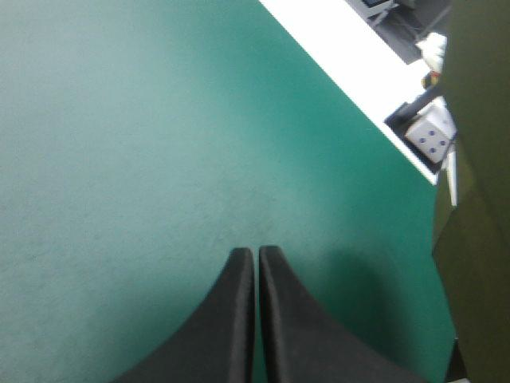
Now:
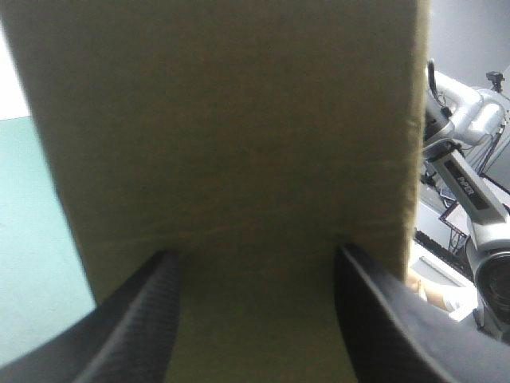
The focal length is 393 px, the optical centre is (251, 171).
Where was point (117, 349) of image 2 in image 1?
on the gripper
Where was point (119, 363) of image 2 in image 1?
on the gripper
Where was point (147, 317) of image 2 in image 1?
on the gripper
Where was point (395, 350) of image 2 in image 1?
on the gripper
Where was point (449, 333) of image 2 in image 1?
on the gripper
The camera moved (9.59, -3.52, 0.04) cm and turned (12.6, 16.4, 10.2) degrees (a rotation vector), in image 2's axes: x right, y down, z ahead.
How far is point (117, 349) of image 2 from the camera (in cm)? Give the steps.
Match in image 1: it moves with the camera, so can't triangulate
Depth: about 7.1 cm
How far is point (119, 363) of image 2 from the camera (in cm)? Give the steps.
Match in image 1: it moves with the camera, so can't triangulate
Depth: about 7.1 cm
